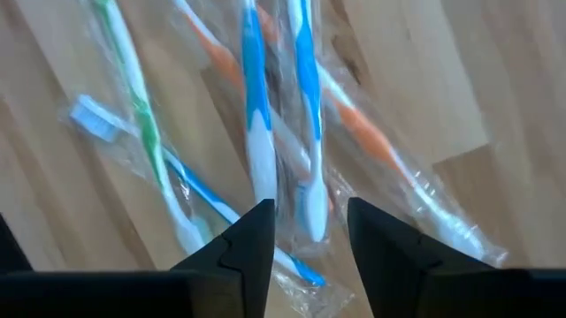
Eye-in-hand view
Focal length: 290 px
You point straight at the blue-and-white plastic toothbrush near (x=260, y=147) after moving 2.6 cm to the left and 0.8 cm up.
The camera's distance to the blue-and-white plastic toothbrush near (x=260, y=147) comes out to 15.4 cm.
